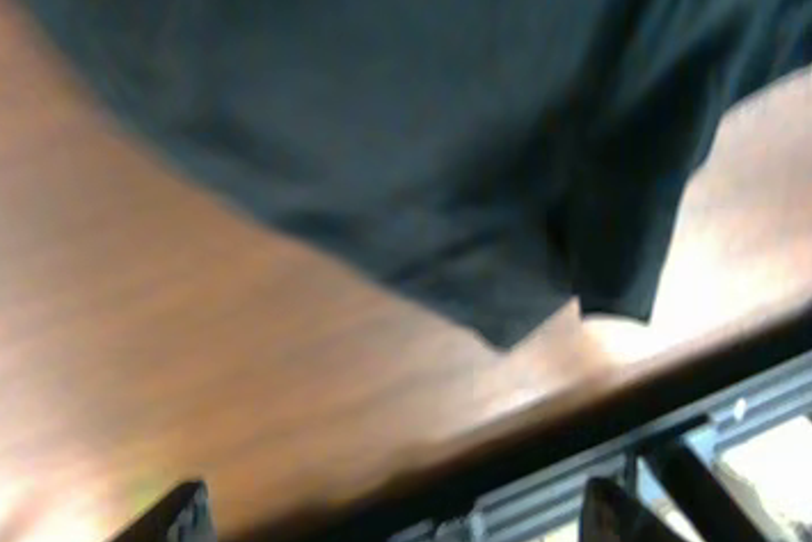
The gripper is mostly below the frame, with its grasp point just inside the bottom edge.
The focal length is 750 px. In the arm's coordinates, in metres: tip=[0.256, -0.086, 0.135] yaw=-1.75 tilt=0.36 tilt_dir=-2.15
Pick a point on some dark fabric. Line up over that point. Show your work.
Dark fabric: at (433, 35)
Spot straight below the gripper: (232, 96)
Gap right in the image ≈ 0.061 m
Gap up in the image ≈ 0.012 m
Image right, in the arm's axes = (cos(yaw), sin(yaw)) = (cos(-1.75), sin(-1.75)) = (-0.178, -0.984)
Image up, in the arm's axes = (-sin(yaw), cos(yaw)) = (0.984, -0.178)
Move = gap right × image right + gap up × image up = 0.061 × (-0.178, -0.984) + 0.012 × (0.984, -0.178) = (0.001, -0.062) m
New position = tip + move = (0.256, -0.086) + (0.001, -0.062) = (0.257, -0.148) m
Length of the move = √(0.001² + (-0.062)²) = 0.062 m
Lined up before moving (within 0.02 m)? 0.062 ≥ 0.02, so no
